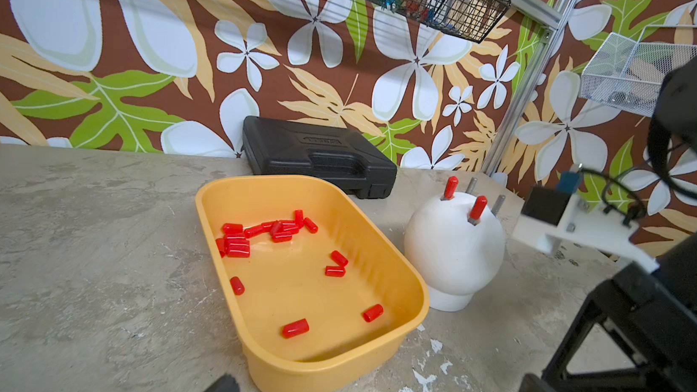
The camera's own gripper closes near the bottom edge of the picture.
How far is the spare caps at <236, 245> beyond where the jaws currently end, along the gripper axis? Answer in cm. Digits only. 21.2
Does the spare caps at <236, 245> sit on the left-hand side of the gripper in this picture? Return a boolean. True
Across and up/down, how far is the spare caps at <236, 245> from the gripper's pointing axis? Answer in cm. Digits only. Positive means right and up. (-16.0, -6.8)
